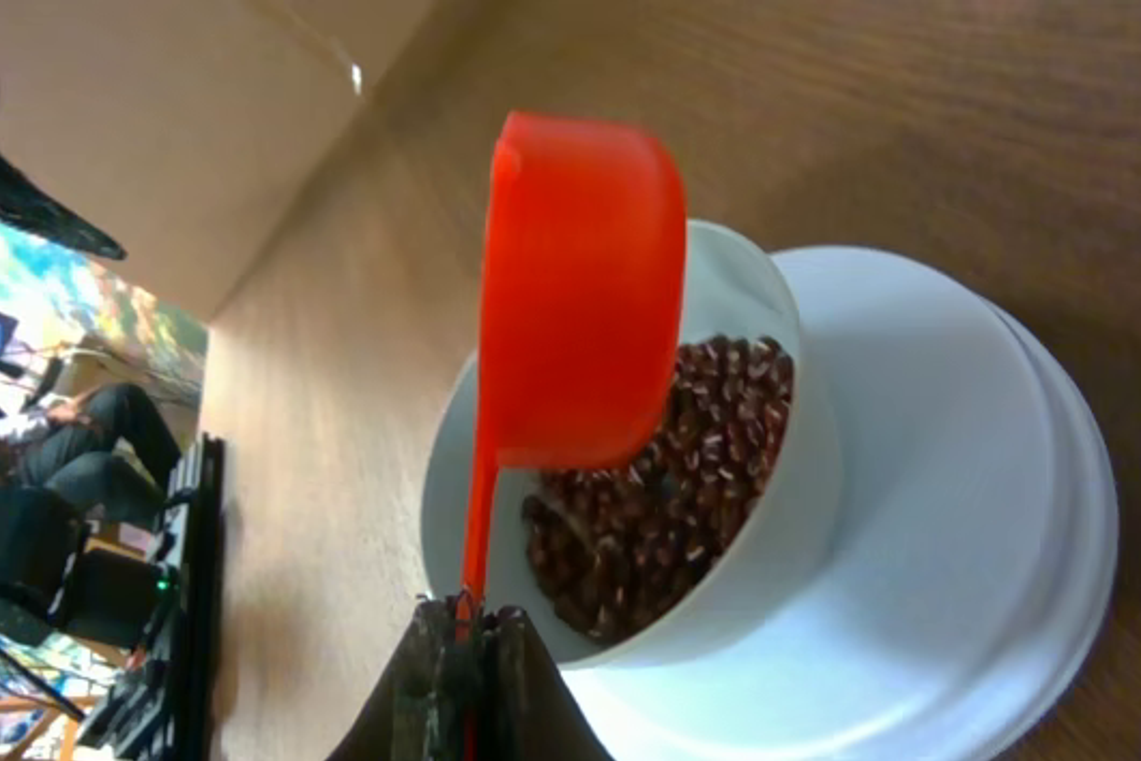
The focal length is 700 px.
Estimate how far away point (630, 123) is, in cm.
39.3
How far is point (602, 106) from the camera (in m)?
0.43
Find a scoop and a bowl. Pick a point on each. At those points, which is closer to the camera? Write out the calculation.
Scoop: at (587, 200), depth ≈ 10.1 cm
Bowl: at (735, 304), depth ≈ 19.4 cm
Comparison: 10.1 < 19.4
Answer: scoop
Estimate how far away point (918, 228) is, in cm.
23.0
